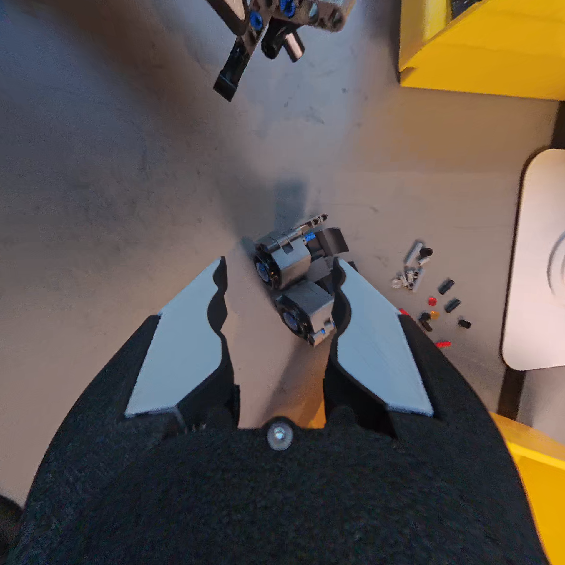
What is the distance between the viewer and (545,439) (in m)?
0.228

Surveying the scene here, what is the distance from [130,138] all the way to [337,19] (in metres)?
0.163

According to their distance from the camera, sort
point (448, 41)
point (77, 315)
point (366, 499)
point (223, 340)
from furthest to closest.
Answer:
1. point (77, 315)
2. point (448, 41)
3. point (223, 340)
4. point (366, 499)

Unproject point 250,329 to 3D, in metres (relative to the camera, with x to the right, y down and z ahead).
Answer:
(-0.028, 0.041, 0.207)

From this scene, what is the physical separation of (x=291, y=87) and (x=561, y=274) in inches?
12.74

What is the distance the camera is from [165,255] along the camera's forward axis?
7.38 inches

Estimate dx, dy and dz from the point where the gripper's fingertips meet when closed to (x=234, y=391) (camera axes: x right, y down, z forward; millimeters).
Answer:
(-43, 112, 59)

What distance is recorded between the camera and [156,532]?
0.039 m

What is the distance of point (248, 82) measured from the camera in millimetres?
181

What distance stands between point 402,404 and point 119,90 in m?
0.246

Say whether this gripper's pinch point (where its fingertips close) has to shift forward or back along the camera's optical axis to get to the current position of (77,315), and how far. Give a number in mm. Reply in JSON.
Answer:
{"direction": "forward", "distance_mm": 30}

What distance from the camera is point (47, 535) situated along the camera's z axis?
0.136 feet

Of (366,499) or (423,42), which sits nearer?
(366,499)

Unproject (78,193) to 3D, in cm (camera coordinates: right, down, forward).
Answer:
(-14.8, -6.4, 17.2)

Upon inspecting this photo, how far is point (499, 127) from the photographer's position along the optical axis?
0.720ft

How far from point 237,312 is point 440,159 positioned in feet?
0.750

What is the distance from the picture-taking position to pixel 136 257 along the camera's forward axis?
184mm

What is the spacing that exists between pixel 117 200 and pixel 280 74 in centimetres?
15.8

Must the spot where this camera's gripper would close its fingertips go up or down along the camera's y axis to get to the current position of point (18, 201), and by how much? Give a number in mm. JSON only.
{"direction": "up", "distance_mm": 42}

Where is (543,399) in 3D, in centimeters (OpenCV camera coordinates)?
(30.6, 13.6, 27.7)

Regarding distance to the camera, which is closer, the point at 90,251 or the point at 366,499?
the point at 366,499

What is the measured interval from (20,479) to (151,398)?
9.94 inches

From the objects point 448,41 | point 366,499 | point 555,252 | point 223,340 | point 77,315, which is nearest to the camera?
point 366,499

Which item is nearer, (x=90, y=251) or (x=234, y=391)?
(x=90, y=251)

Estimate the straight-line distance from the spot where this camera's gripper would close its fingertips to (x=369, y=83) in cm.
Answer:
17.1

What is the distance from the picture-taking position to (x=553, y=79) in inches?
7.40

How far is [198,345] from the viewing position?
3.07 inches
